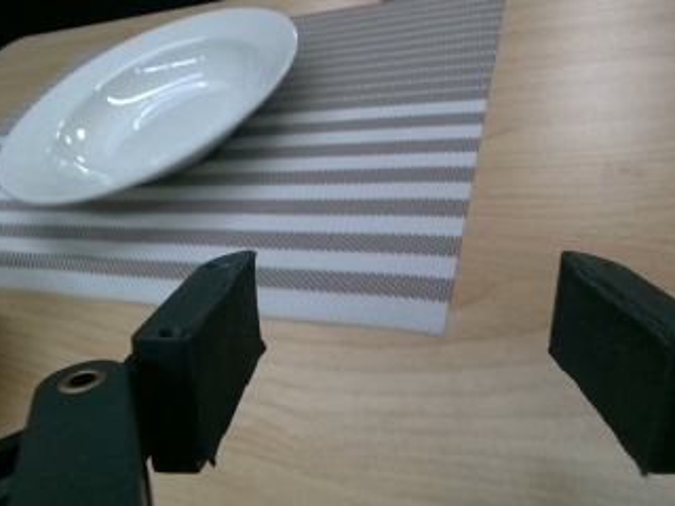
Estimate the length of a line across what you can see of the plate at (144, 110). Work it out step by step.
Physical size ≈ 20.3 cm
Edge pixels: (0, 185), (294, 28)
Apparent size = √((294 - 0)² + (185 - 28)²) = 333 px
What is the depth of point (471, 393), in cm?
15.9
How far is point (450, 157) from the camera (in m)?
0.236
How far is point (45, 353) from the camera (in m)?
0.225
